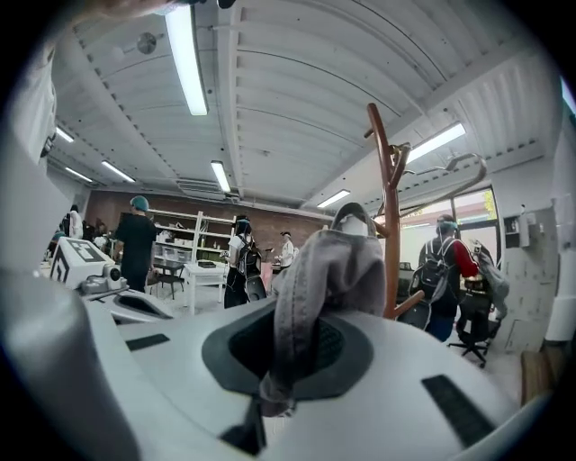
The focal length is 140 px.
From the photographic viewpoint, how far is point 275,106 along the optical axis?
1.34 metres

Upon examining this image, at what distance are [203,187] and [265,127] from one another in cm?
296.1

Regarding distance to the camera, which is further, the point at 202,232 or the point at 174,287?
the point at 202,232

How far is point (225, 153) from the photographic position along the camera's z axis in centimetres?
230.2

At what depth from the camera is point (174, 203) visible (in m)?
3.81

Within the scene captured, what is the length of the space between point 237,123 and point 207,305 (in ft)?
10.64

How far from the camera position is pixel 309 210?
15.048 ft

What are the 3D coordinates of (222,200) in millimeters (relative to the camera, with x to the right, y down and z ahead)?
(-2212, -994, 4170)

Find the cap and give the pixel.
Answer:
(330,271)

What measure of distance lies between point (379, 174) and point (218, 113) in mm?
3063

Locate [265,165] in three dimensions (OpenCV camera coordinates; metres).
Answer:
(-0.517, -1.364, 2.659)

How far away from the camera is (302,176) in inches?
116.32

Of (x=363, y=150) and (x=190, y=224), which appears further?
(x=190, y=224)

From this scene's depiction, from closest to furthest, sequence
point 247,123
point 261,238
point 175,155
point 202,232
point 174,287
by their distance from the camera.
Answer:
point 247,123 < point 175,155 < point 174,287 < point 202,232 < point 261,238

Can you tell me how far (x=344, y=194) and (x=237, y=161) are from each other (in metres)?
2.30

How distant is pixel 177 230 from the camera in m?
3.31

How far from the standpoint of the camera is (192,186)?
11.590ft

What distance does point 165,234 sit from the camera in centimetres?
316.5
